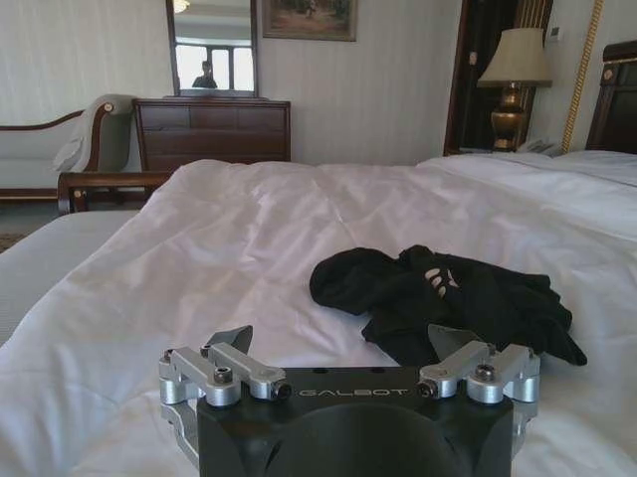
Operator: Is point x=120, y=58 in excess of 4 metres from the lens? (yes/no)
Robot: No
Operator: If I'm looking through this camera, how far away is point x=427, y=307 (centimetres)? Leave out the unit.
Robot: 45.9
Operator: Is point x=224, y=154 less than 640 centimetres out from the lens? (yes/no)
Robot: Yes
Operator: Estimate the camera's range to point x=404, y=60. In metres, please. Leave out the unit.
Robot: 3.524
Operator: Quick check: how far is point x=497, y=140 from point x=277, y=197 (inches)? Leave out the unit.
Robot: 81.9
